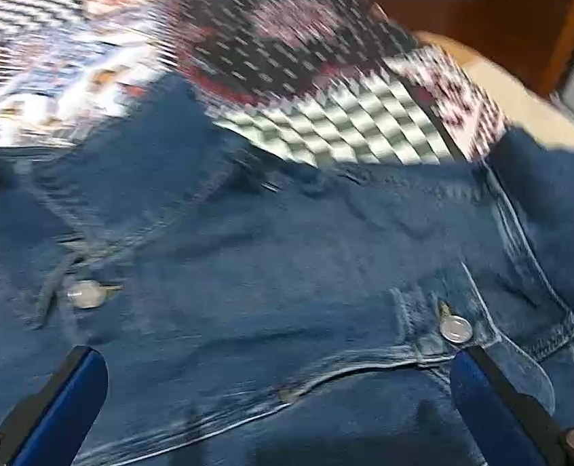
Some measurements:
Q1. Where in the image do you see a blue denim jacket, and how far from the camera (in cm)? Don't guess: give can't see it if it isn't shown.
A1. (278, 271), 24 cm

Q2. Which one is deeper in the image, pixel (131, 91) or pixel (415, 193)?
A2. Pixel (131, 91).

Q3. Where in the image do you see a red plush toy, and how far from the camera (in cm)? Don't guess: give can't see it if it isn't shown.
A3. can't see it

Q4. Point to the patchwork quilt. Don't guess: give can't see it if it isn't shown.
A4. (292, 68)

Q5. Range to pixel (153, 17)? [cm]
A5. 39 cm.

